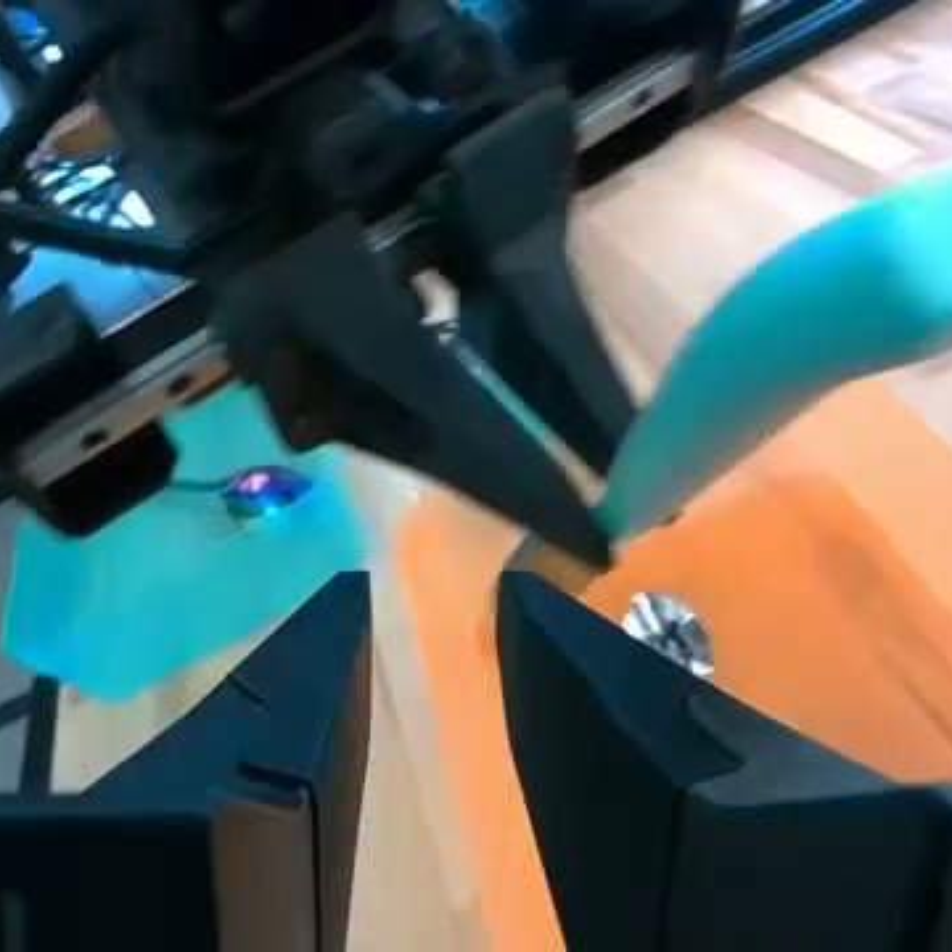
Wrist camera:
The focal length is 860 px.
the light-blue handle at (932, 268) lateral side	right
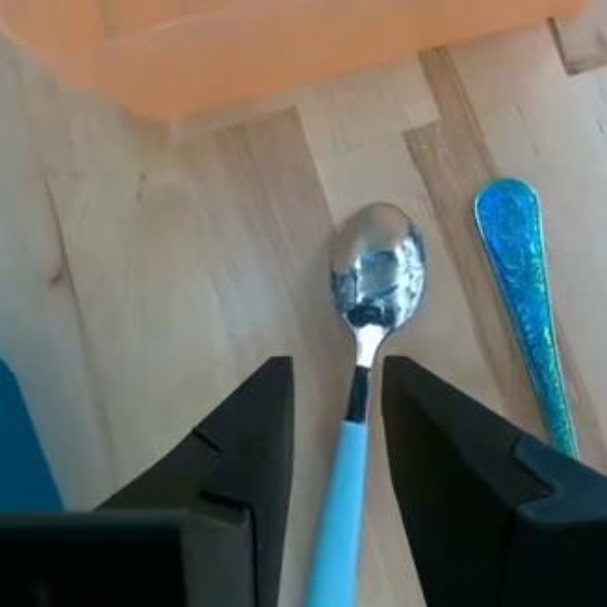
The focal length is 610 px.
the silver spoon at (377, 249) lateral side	right
